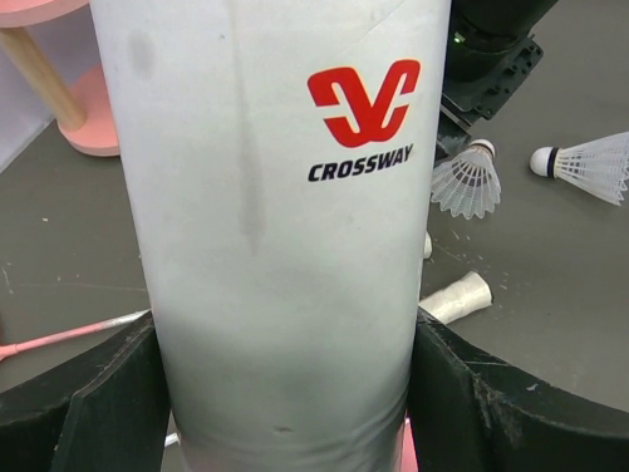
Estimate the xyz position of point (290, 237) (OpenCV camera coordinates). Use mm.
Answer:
(-4, 0, 84)

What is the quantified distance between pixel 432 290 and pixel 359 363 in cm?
34.0

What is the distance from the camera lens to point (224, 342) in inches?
3.70

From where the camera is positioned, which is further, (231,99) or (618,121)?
(618,121)

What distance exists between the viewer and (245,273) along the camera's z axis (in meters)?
0.09

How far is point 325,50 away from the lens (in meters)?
0.07

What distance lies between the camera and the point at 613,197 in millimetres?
433

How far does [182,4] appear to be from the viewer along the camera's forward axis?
6.9 centimetres

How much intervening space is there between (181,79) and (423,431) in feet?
0.31

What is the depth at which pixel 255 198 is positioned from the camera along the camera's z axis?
80 millimetres

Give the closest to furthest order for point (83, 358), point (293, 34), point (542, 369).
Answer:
point (293, 34), point (83, 358), point (542, 369)

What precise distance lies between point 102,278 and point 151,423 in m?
0.41

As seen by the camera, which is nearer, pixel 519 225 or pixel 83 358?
pixel 83 358

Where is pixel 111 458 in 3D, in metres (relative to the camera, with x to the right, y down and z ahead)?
(-0.038, 0.041, 0.087)

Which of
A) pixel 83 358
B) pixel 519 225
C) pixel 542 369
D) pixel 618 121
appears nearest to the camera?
pixel 83 358

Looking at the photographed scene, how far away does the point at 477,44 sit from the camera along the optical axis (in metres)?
0.30

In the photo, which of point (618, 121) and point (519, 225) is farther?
point (618, 121)

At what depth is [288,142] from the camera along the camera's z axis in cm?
7.7

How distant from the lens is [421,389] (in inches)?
4.68

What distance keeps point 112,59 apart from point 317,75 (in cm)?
3.5

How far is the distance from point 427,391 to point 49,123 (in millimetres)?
668

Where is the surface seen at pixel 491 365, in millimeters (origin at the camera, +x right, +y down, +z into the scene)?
(35, 26, 97)
